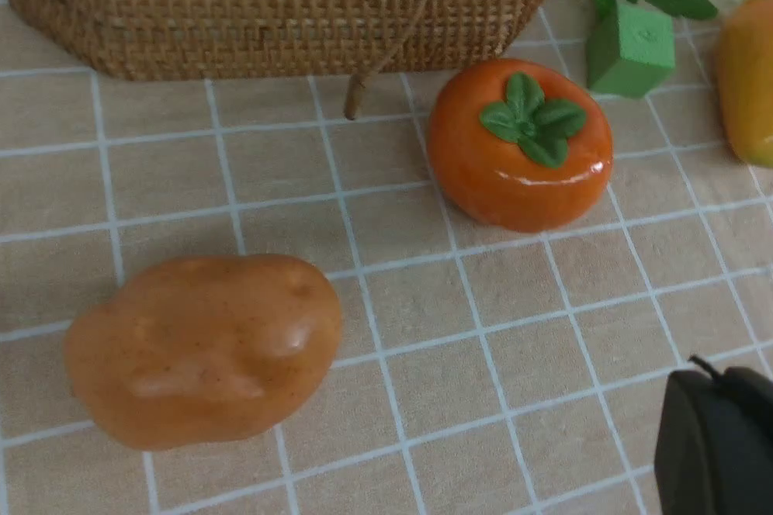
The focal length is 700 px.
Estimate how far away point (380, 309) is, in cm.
32.5
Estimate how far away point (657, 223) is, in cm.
39.5
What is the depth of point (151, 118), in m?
0.329
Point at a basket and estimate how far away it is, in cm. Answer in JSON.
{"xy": [159, 17], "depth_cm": 28.2}
